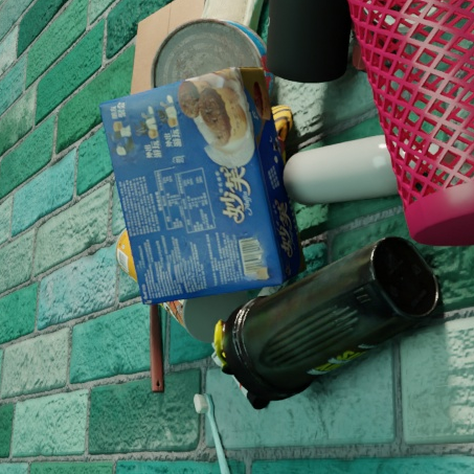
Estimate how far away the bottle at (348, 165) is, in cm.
82.7
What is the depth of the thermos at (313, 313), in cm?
82.5
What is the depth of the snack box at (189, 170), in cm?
92.6
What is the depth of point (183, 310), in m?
1.055
